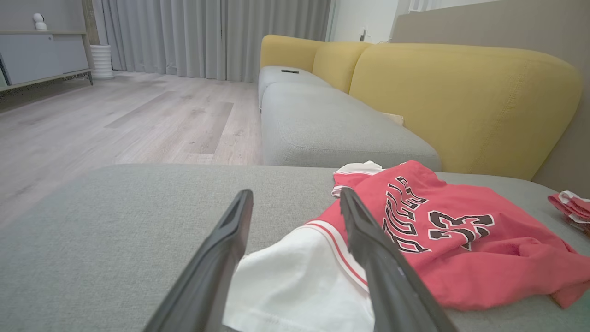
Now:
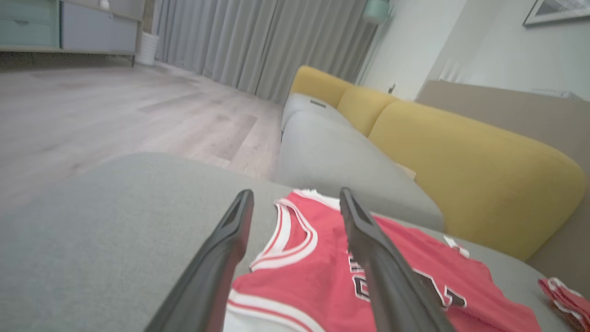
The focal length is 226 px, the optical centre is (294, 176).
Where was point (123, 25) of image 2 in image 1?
[67, 42]
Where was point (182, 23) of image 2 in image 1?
[129, 24]
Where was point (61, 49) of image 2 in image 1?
[9, 85]
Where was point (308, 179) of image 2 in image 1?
[289, 151]
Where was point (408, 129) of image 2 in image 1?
[387, 73]
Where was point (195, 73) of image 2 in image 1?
[158, 73]
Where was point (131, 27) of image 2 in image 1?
[76, 43]
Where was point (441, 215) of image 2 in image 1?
[436, 153]
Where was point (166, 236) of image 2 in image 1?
[115, 257]
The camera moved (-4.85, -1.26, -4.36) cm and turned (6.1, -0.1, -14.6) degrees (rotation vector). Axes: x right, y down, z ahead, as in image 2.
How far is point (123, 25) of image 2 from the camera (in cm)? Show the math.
Match in image 1: (67, 42)
Lens distortion: too large to triangulate
Estimated depth ≈ 203.0 cm
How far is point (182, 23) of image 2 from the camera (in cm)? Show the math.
Match in image 1: (129, 24)
Lens distortion: too large to triangulate
Estimated depth ≈ 317.7 cm
